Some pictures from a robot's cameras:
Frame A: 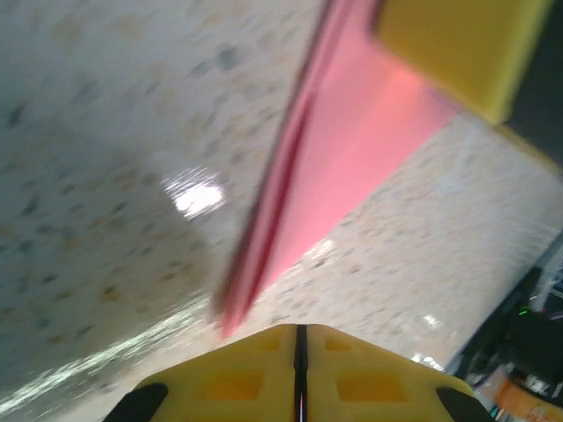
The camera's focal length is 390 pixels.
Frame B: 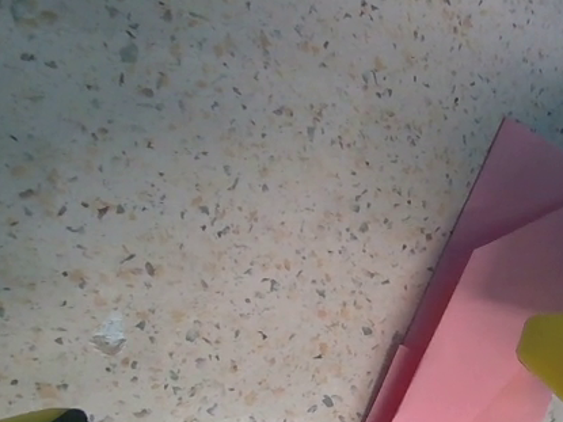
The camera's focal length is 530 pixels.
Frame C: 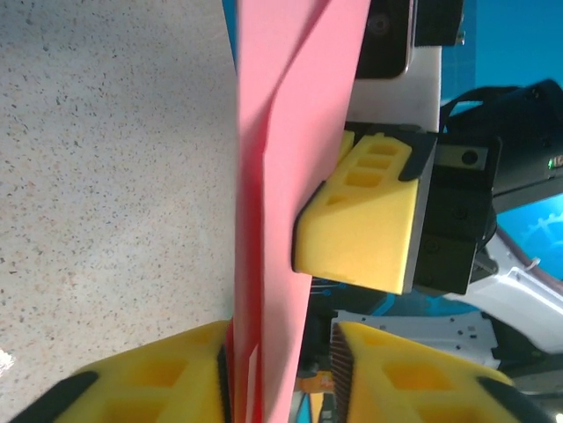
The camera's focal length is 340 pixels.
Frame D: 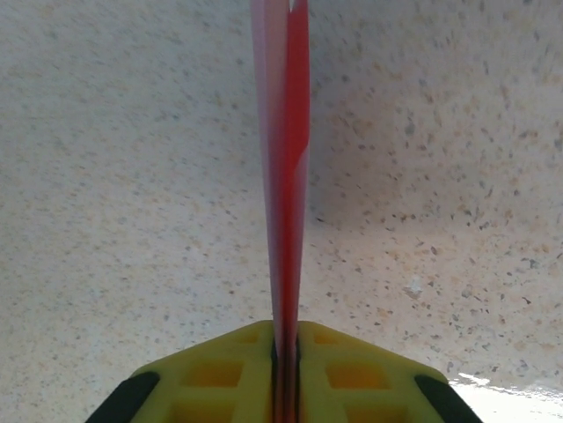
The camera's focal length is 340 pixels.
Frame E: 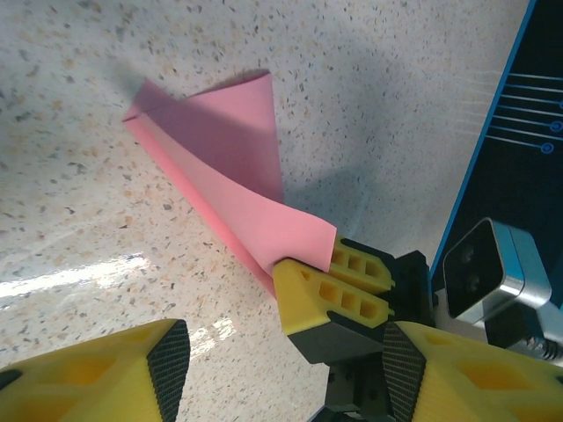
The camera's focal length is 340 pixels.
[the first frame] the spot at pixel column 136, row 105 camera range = 6.8 cm
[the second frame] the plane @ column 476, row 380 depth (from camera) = 19.7 cm
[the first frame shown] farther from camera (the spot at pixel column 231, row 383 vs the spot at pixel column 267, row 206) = the spot at pixel column 267, row 206
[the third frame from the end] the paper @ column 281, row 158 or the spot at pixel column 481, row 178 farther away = the spot at pixel column 481, row 178
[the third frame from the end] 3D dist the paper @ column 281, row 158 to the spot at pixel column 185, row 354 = 4.5 cm
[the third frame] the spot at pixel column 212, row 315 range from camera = 45.2 cm
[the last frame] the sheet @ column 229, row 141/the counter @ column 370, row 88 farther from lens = the counter
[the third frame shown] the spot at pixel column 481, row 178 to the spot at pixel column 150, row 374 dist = 14.0 cm
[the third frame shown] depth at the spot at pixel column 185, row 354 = 7.0 cm
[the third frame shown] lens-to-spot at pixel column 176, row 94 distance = 40.9 cm
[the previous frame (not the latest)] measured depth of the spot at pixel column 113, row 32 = 22.1 cm
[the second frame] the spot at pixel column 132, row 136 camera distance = 13.9 cm
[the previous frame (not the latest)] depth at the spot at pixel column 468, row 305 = 14.6 cm
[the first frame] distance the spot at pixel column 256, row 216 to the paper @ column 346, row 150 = 3.5 cm
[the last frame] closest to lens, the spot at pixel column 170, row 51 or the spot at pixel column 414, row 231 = the spot at pixel column 170, row 51
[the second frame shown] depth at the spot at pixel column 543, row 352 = 14.6 cm
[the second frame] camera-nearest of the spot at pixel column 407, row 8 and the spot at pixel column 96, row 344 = the spot at pixel column 96, row 344
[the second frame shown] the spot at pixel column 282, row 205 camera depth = 15.9 cm
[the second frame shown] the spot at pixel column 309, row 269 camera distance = 16.4 cm
